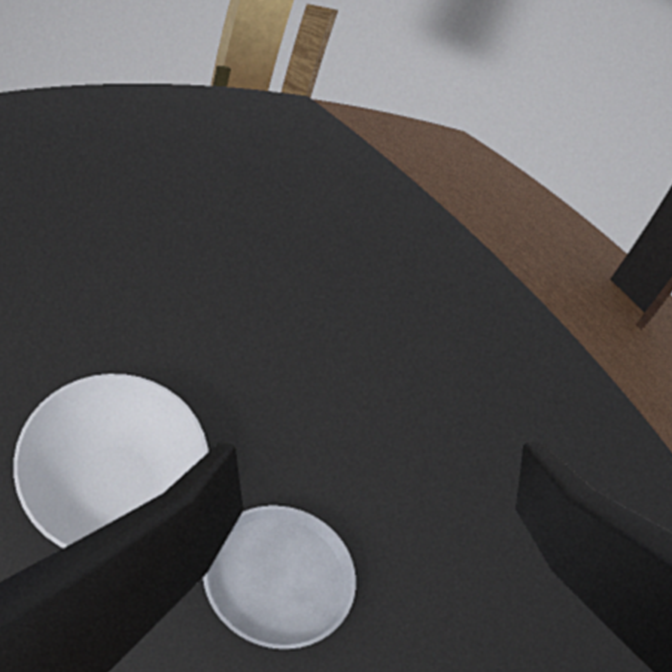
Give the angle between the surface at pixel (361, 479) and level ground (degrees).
0
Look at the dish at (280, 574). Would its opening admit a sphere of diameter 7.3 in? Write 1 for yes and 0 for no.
0
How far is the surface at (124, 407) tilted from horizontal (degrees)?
47
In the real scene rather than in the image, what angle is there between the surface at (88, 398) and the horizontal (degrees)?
58
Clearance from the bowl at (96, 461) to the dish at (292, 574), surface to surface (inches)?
1.0
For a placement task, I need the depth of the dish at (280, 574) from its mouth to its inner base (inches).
0.6
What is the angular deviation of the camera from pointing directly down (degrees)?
49
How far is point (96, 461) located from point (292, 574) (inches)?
7.3
